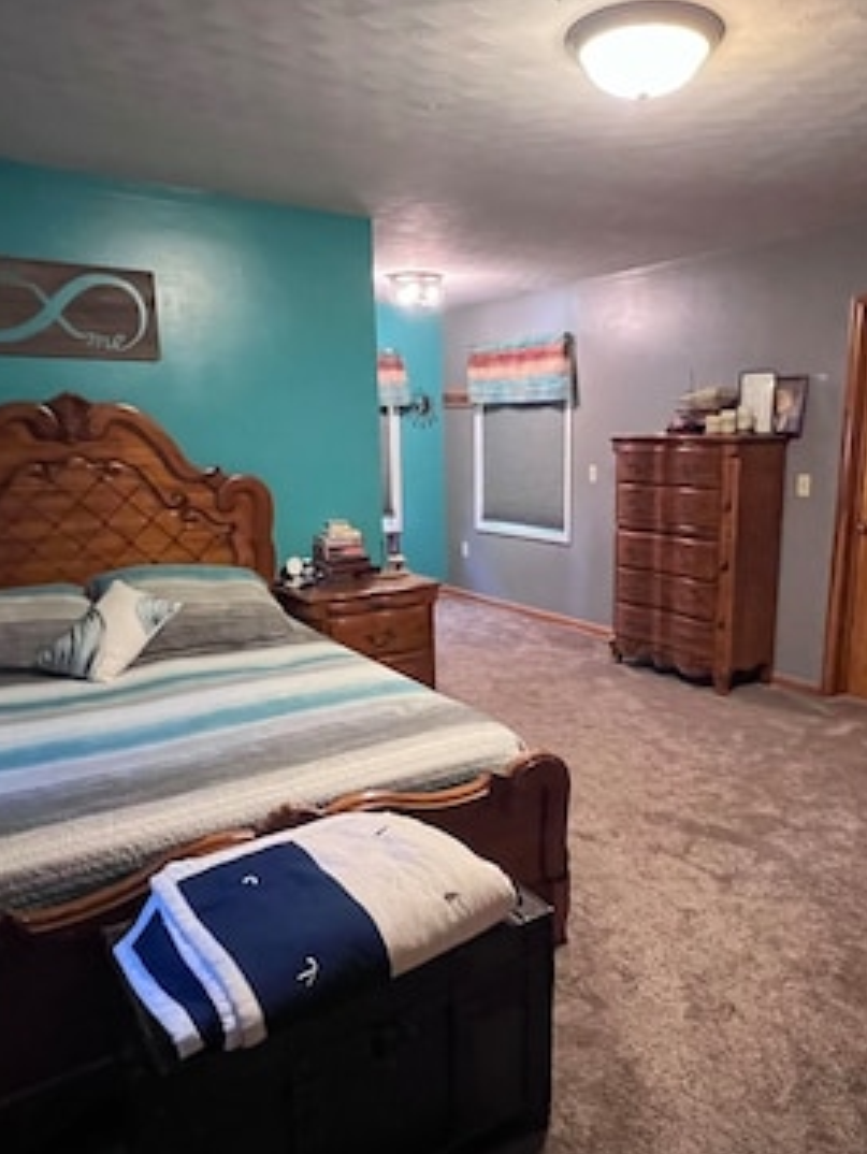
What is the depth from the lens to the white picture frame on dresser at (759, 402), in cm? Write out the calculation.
Opposite edges: (759, 371), (754, 433)
Physical size across the line of sight ≈ 33.0 cm
Size in pixels = √((759 - 754)² + (433 - 371)²) = 62 px
Focal length ≈ 850 px
Depth = focal length · physical size / size in pixels = 850 · 33.0 / 62 = 452.4 cm
